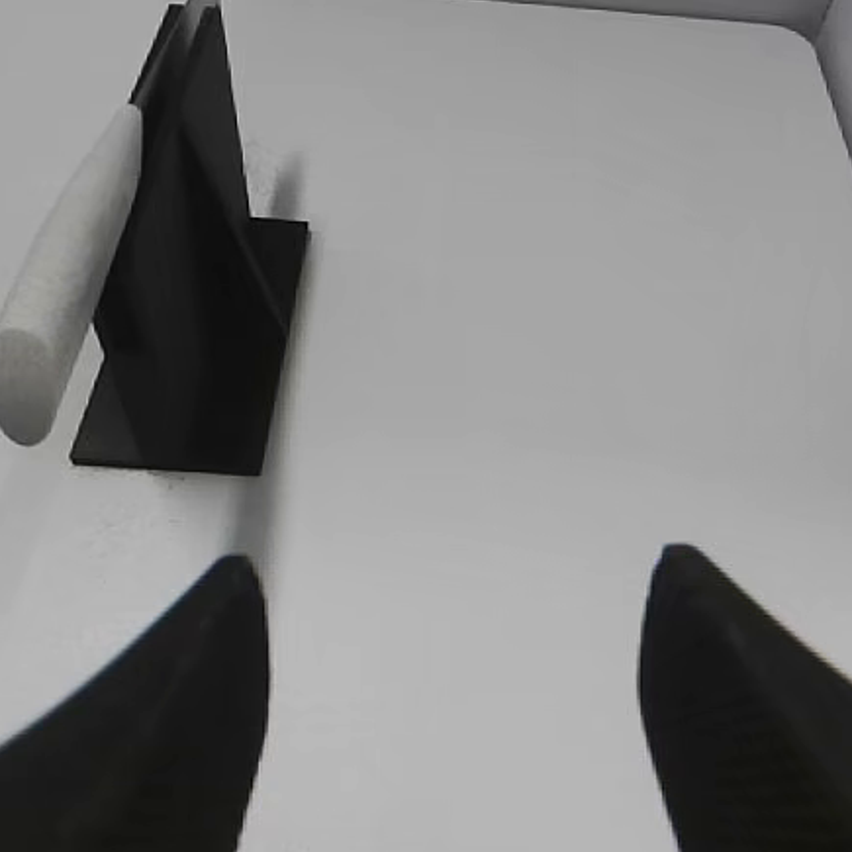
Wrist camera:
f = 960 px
Query: In which lateral direction, left or right, does the black stand at (x=198, y=302) sit relative to the gripper?
Result: left
Query: The black stand at (x=198, y=302) is how far from the camera? Round it. Write numbers in words.
Result: sixteen inches
Query: Report fingertip-to-knife handle at (x=49, y=306) range. Round it. Write numbers in words.
Result: seven inches
